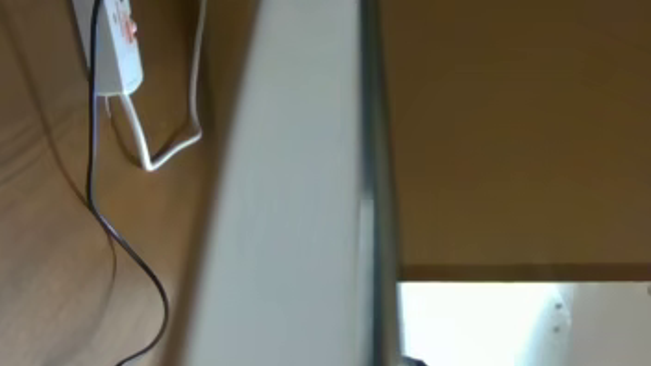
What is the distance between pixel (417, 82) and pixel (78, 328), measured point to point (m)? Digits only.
0.594
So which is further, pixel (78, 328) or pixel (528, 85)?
pixel (528, 85)
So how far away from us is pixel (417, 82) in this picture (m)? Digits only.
0.868
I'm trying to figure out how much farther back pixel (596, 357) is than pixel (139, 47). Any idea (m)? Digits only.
2.268
